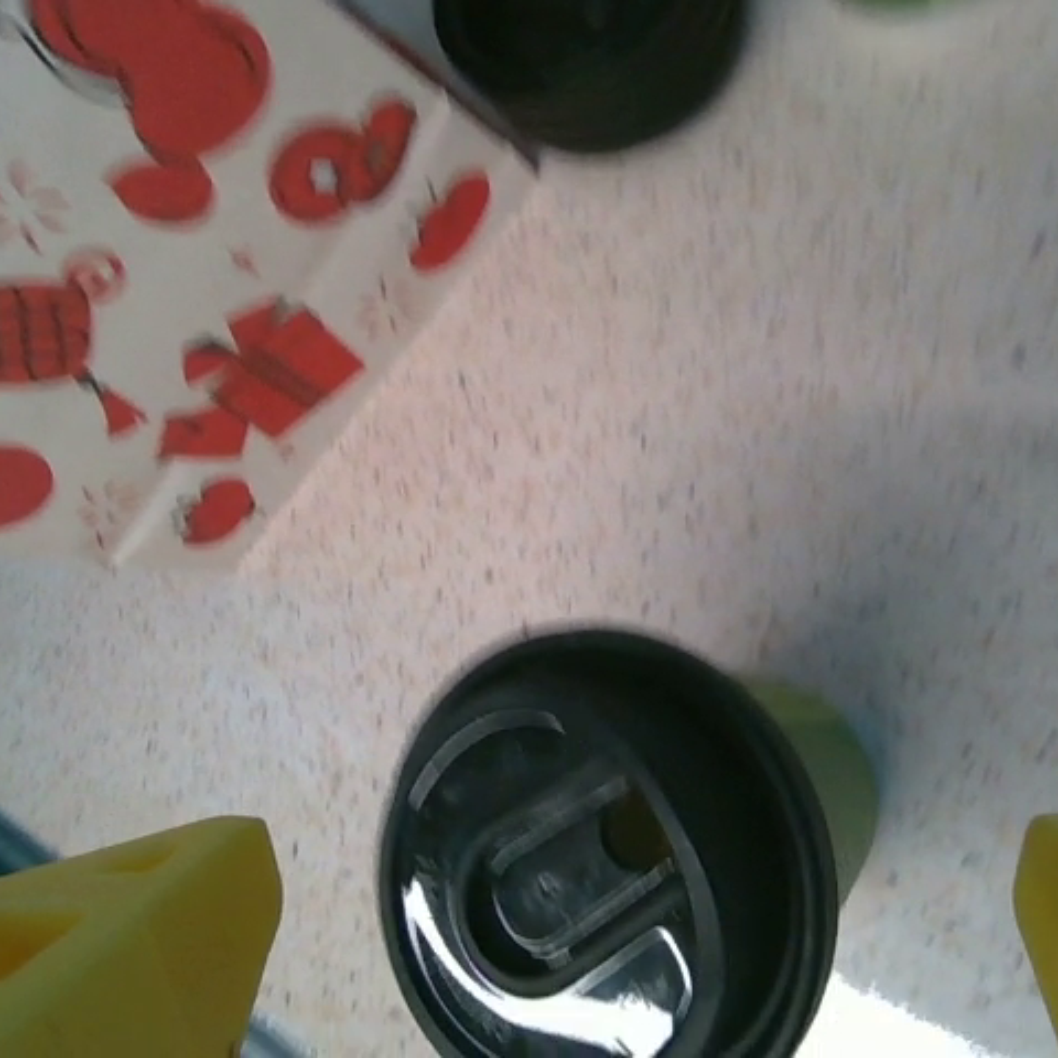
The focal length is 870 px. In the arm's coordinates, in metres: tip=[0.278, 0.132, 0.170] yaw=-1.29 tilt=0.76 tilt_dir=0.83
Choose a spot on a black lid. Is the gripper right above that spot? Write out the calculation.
Black lid: at (607, 871)
Spot straight below the gripper: (778, 804)
Error right in the image ≈ -0.027 m
Error up in the image ≈ -0.011 m
Image right, in the arm's axes = (cos(yaw), sin(yaw)) = (cos(-1.29), sin(-1.29)) = (0.277, -0.961)
Image up, in the arm's axes = (-sin(yaw), cos(yaw)) = (0.961, 0.277)
Move = error right × image right + error up × image up = -0.027 × (0.277, -0.961) + (-0.011) × (0.961, 0.277) = (-0.018, 0.023) m
New position = tip + move = (0.278, 0.132) + (-0.018, 0.023) = (0.260, 0.155) m
Length of the move = √((-0.018)² + 0.023²) = 0.029 m
Lined up (within 0.02 m)? 0.029 ≥ 0.02, so no
